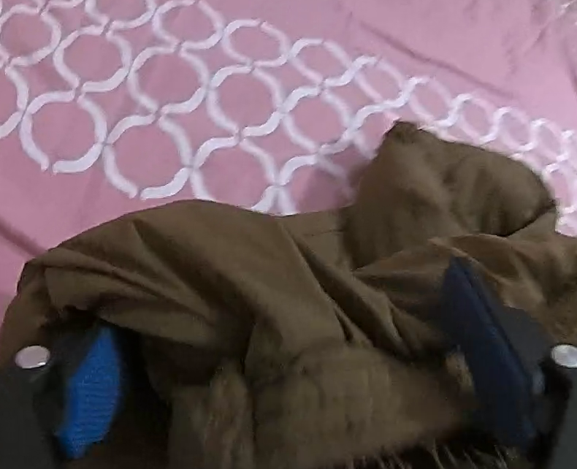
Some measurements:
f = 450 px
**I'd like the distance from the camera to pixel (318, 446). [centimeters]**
The depth of pixel (318, 446) is 9.2 cm.

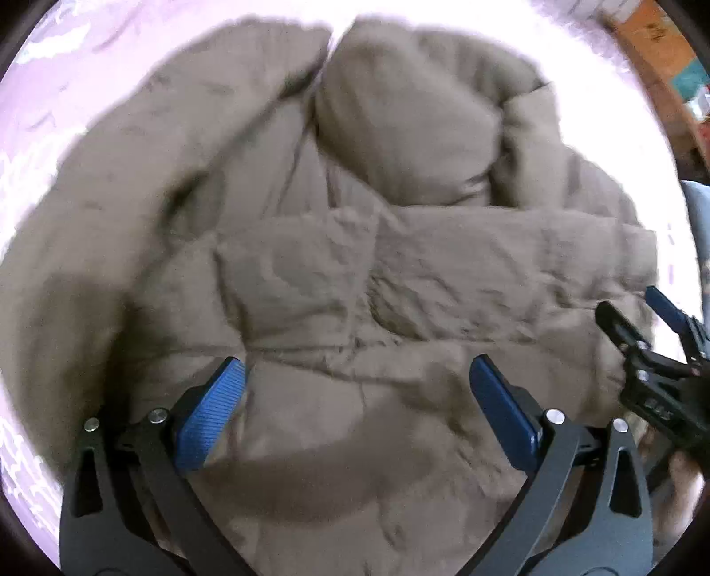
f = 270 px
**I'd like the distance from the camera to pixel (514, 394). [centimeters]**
The depth of pixel (514, 394) is 7.7 cm.

